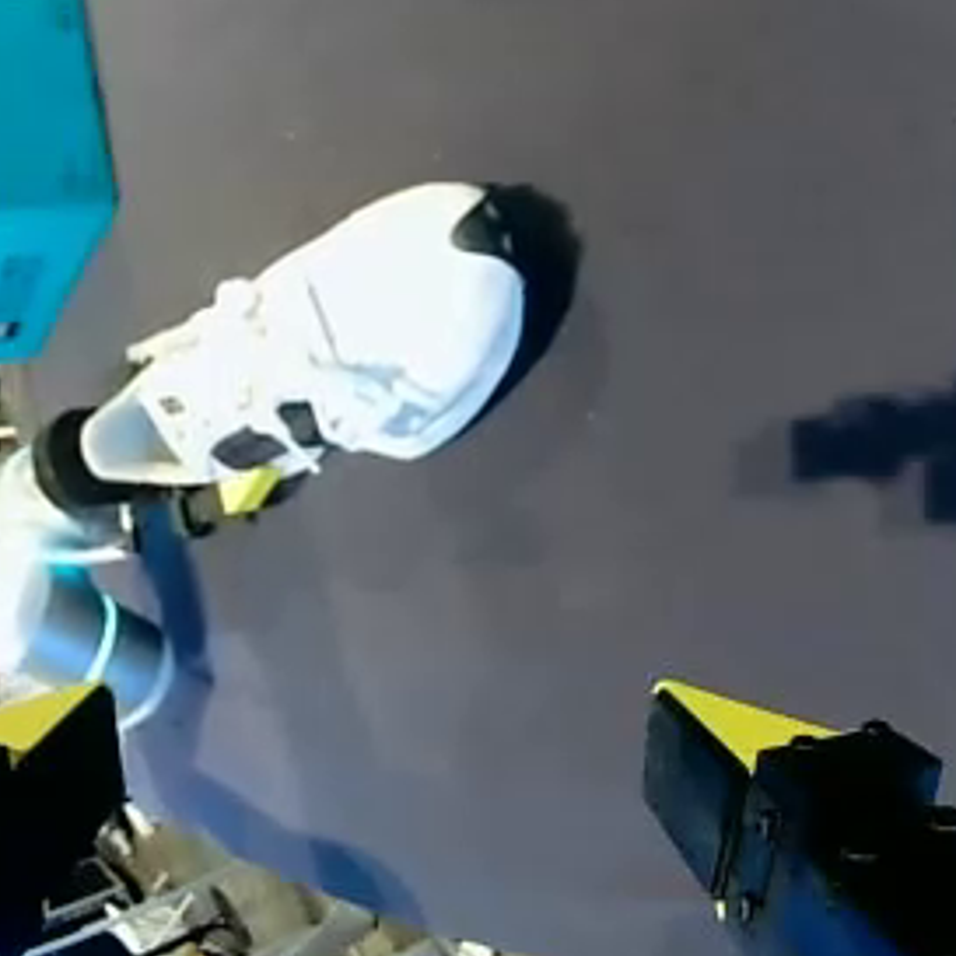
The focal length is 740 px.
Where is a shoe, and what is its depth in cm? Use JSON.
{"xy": [372, 344], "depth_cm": 30.1}
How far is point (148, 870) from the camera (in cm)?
389.3
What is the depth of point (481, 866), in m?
0.396
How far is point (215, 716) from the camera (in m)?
0.644
